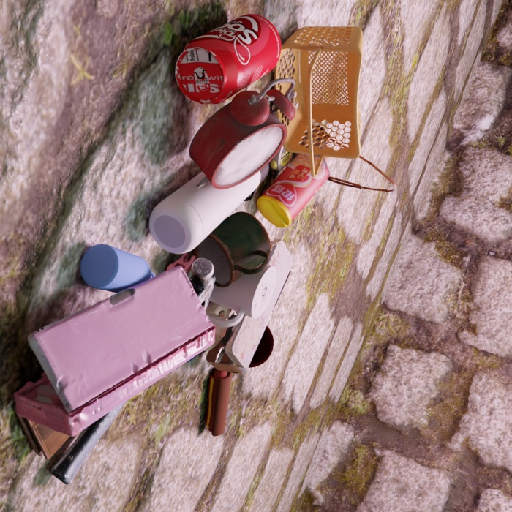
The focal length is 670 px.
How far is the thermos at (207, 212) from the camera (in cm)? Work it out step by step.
Edges: (170, 252), (267, 165)
True size across the line of sight ≈ 17.3 cm
Size in the image = √((267 − 170)² + (252 − 165)²) = 130 px
Depth = focal length × true size ÷ size in the image = 670 × 17.3 ÷ 130 = 89.2 cm
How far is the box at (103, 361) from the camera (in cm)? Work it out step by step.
Edges: (15, 406), (205, 310)
True size across the line of sight ≈ 22.8 cm
Size in the image = √((205 − 15)² + (406 − 310)²) = 213 px
Depth = focal length × true size ÷ size in the image = 670 × 22.8 ÷ 213 = 71.7 cm
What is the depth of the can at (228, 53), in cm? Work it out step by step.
Edges: (180, 89), (276, 27)
True size across the line of sight ≈ 13.2 cm
Size in the image = √((276 − 180)² + (89 − 27)²) = 114 px
Depth = focal length × true size ÷ size in the image = 670 × 13.2 ÷ 114 = 77.6 cm
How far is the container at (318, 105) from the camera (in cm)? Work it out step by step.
Edges: (314, 26), (314, 173)
True size across the line of sight ≈ 21.9 cm
Size in the image = 173 − 26 = 147 px
Depth = focal length × true size ÷ size in the image = 670 × 21.9 ÷ 147 = 99.8 cm
